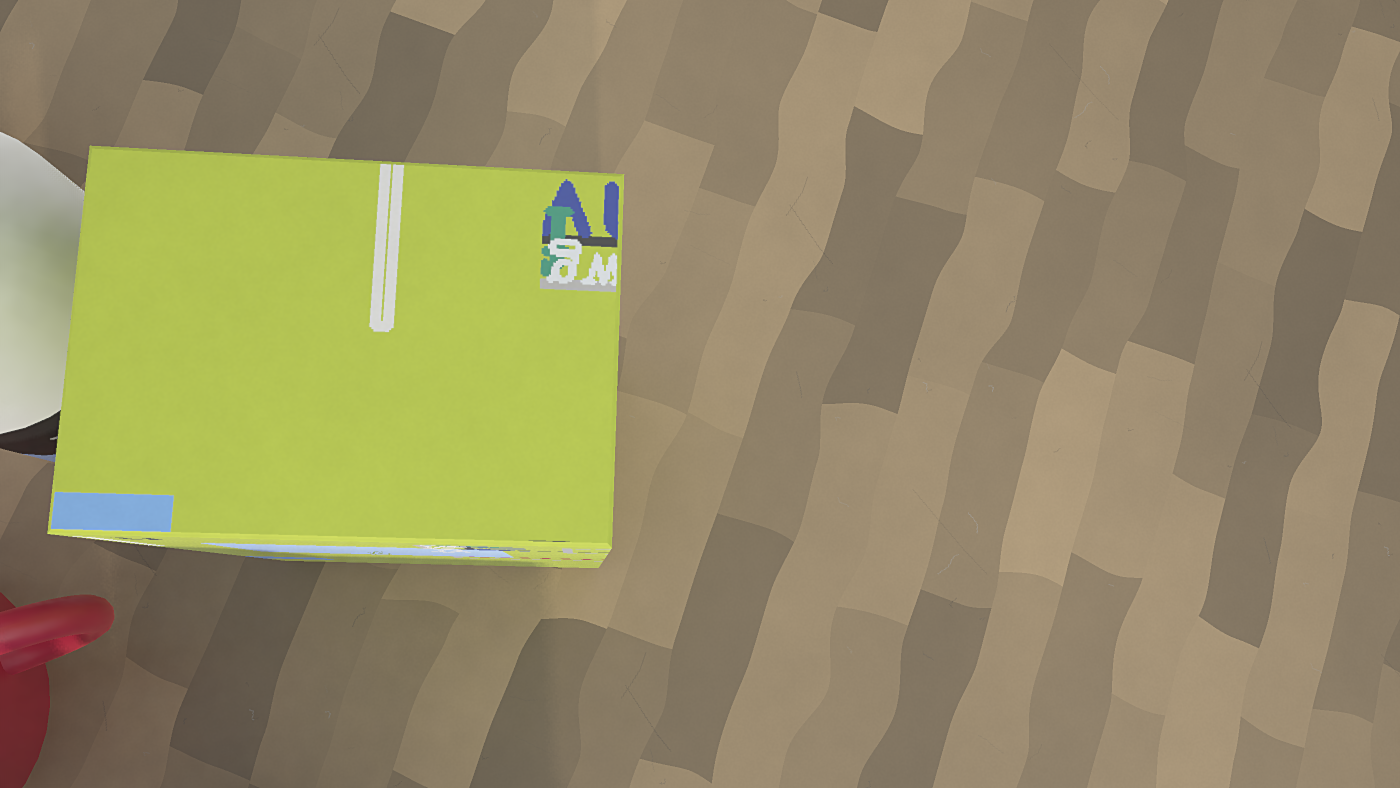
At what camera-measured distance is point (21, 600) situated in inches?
14.01

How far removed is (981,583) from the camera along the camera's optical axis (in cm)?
38.4

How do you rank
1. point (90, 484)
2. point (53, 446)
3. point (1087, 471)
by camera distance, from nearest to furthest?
point (90, 484) → point (53, 446) → point (1087, 471)

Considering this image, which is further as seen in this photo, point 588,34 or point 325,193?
point 588,34

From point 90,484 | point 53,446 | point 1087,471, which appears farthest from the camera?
point 1087,471

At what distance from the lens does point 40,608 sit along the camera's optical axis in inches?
11.47

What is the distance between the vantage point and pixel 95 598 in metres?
0.311

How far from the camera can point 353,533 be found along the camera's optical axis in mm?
205

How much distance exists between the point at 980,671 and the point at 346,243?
251 millimetres

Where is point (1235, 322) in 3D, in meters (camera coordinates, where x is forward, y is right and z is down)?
(0.407, 0.179, -0.024)

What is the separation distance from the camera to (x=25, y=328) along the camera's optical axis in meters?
0.226

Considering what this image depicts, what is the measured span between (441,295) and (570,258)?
2.4cm

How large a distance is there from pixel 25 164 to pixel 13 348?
0.036 metres

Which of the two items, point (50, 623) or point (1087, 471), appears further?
point (1087, 471)

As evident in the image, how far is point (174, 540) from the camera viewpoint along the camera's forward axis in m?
0.219

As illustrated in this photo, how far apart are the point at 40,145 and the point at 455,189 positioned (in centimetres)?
23.2

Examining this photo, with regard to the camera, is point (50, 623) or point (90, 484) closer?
point (90, 484)

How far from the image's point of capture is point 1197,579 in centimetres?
39.1

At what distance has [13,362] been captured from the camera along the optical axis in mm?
228

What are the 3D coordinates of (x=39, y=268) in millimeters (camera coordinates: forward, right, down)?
(225, -122, -23)

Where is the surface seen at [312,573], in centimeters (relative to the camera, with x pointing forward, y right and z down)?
(36.5, -11.6, 5.4)

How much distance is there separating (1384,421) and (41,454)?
0.402 m

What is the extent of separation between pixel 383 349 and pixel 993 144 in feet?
0.859
